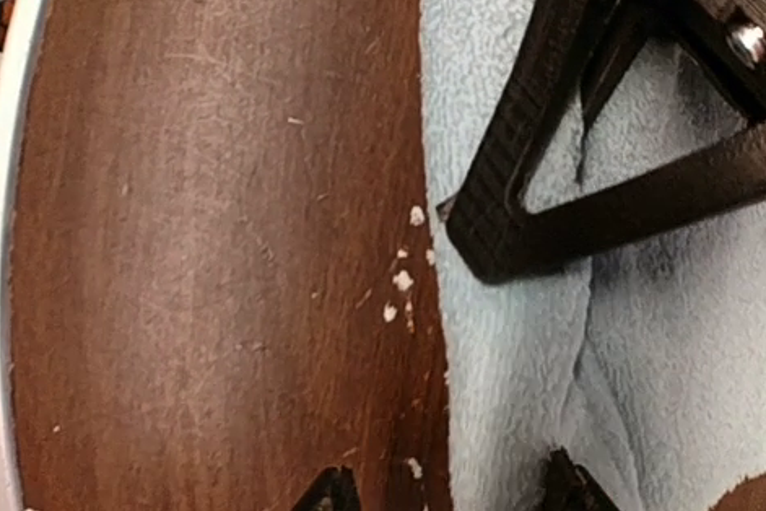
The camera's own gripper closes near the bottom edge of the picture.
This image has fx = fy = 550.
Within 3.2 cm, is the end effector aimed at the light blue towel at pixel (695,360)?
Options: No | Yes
No

